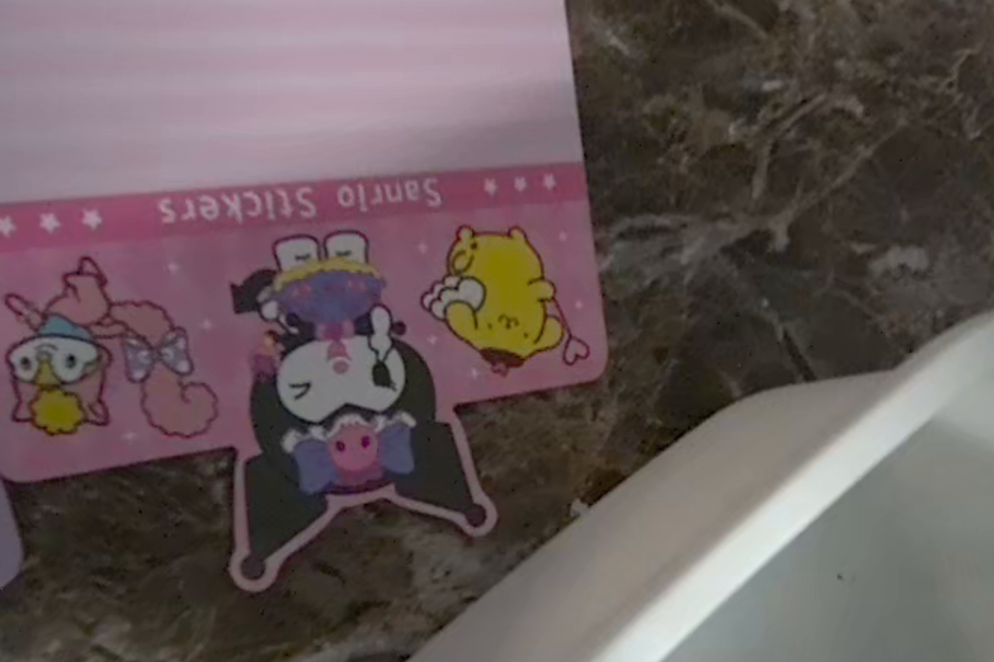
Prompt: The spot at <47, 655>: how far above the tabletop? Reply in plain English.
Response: Its height is 0 millimeters.

